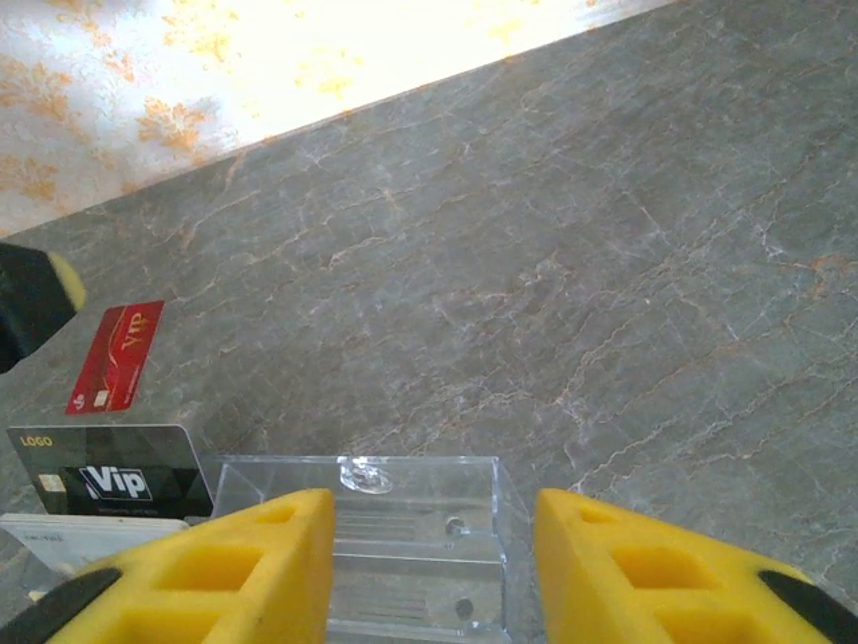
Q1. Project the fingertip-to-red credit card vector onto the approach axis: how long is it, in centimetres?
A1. 23.9 centimeters

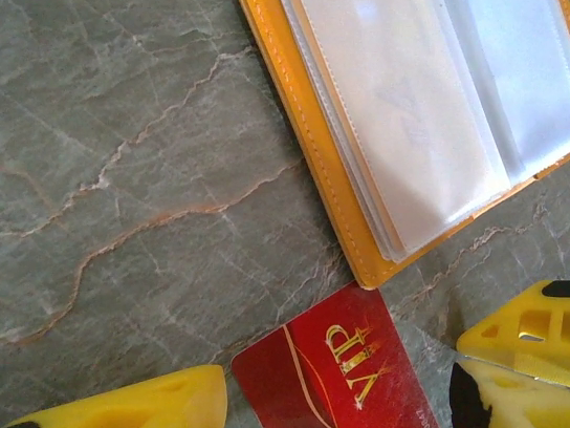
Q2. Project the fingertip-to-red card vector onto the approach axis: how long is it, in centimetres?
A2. 2.7 centimeters

